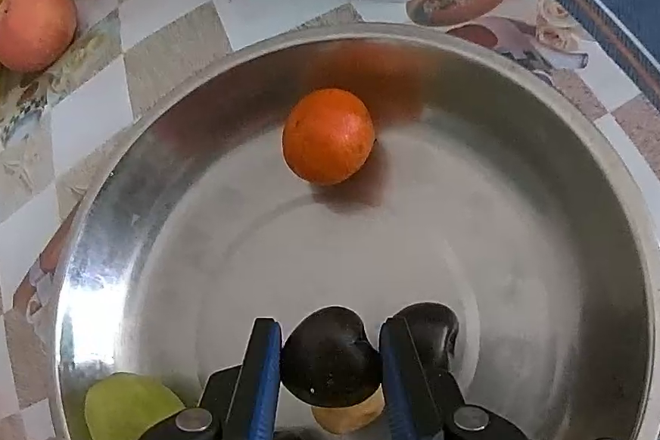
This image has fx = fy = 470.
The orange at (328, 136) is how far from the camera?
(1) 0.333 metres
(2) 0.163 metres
(2) 0.163 metres
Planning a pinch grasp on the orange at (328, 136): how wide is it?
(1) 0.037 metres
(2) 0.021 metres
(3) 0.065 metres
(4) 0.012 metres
(1) 0.037 metres
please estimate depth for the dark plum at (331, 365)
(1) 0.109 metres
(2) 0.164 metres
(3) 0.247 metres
(1) 0.109 metres
